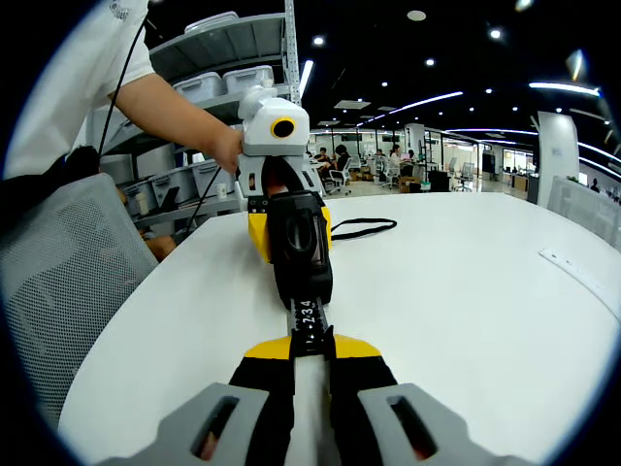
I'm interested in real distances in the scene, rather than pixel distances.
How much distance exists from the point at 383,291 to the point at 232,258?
19.0cm

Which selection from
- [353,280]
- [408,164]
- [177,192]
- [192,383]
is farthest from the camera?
[408,164]

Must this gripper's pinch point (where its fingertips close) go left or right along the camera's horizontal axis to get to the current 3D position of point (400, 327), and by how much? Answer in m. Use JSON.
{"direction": "right", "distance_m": 0.056}

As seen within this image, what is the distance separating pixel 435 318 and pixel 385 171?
5458 millimetres

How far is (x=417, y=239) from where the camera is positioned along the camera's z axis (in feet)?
0.851

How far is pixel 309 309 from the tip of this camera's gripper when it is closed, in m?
0.021

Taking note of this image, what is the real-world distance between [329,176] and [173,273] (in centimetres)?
409.7

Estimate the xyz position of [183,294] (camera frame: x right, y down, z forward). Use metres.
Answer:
(-0.137, 0.057, 0.181)

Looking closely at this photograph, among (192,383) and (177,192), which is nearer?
(192,383)

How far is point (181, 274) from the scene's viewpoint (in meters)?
0.223

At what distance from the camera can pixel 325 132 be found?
5.355 m

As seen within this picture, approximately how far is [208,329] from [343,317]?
0.348ft

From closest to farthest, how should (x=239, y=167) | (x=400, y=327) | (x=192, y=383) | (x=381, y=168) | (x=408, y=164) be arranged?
(x=192, y=383), (x=400, y=327), (x=239, y=167), (x=408, y=164), (x=381, y=168)

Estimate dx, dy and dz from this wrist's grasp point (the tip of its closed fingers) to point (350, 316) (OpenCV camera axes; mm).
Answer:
(24, -5, 19)

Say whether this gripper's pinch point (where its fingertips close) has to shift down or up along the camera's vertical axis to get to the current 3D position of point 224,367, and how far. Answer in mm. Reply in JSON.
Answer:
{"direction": "down", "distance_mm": 19}

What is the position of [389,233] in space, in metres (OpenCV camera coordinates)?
(0.112, -0.010, 0.288)

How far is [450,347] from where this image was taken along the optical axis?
0.323 feet

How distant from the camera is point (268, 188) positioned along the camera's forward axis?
0.232 m

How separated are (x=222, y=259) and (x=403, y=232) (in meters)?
0.259

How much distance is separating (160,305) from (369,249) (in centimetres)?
24.8

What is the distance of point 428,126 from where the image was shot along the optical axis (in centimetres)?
491.6

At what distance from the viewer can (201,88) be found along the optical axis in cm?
80.0

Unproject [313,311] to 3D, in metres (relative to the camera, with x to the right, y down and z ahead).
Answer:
(0.000, 0.050, 0.138)

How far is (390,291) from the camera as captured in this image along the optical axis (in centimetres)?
16.5

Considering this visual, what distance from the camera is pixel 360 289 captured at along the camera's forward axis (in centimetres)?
17.4

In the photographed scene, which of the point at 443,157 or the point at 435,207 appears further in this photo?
the point at 443,157

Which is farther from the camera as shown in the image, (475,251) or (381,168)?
(381,168)
